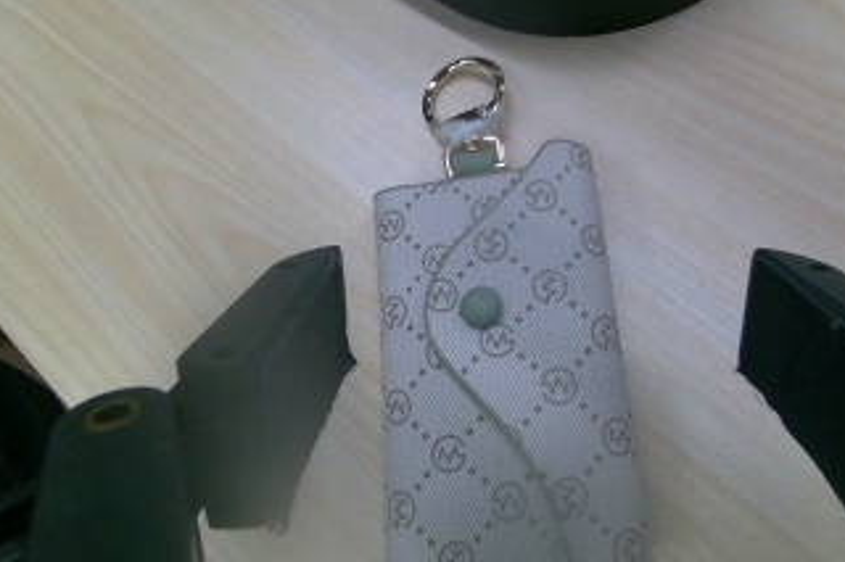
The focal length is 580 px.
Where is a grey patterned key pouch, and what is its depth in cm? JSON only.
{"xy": [510, 455], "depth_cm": 13.6}
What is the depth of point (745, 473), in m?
0.149
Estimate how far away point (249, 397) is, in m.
0.066
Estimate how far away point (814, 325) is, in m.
0.078
